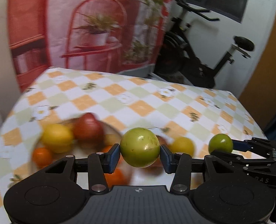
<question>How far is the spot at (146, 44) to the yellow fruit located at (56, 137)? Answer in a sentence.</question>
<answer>The vector from the spot at (146, 44) to the yellow fruit located at (56, 137) has a length of 113.0 centimetres.</answer>
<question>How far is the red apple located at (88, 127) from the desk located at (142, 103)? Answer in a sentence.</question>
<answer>Between the red apple located at (88, 127) and the desk located at (142, 103), the distance is 19.8 centimetres.</answer>
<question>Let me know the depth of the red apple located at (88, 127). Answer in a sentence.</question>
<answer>From the look of it, the red apple located at (88, 127) is 22.3 centimetres from the camera.</answer>
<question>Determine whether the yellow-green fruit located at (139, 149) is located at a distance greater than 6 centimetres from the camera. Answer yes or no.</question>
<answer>Yes.</answer>
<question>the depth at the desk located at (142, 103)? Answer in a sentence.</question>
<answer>The distance from the camera to the desk located at (142, 103) is 38.9 centimetres.</answer>
